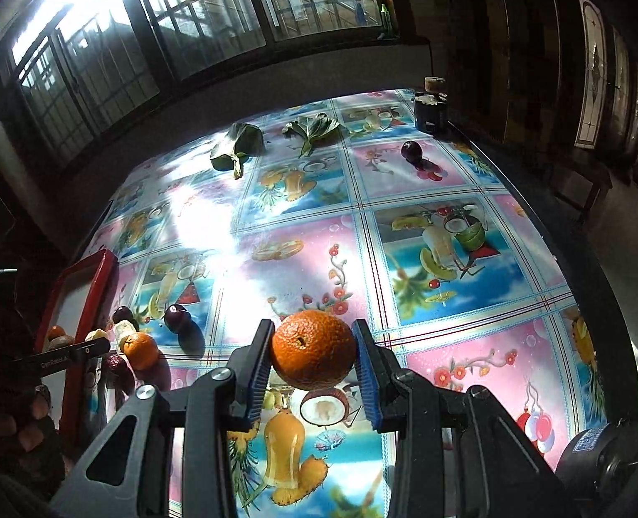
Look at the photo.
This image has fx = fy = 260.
- Which is farther from the spot the photo was taken from, the point at (157, 115) or the dark jar near (429, 112)?
- the point at (157, 115)
- Which is farther from the spot the photo was taken from, the point at (162, 266) or the point at (313, 307)?
- the point at (162, 266)
- Which is farther from the spot the photo was taken from, the point at (279, 408) or the point at (150, 359)?
- the point at (150, 359)
- Which is farther from the spot the photo was taken from, the point at (392, 333) or the point at (151, 425)?
- the point at (392, 333)
- What is the direct line distance between the dark jar near (429, 112) and the point at (313, 307)? Roughly is fine. Write numbers in words.
- thirty-three centimetres
- Judging from the image, how far is the point at (157, 115) from the point at (279, 408)? Roughly is fine. Write numbers in words.
- one hundred fifty centimetres
